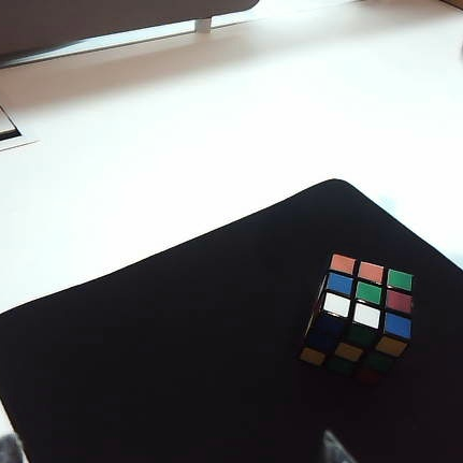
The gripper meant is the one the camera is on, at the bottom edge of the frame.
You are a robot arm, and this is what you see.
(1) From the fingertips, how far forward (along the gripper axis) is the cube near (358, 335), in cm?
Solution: Close to 18.1cm.
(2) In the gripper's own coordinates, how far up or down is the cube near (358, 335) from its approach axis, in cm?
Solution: You'd move 11.1cm down.
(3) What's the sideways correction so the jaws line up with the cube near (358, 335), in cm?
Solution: About 9.7cm right.
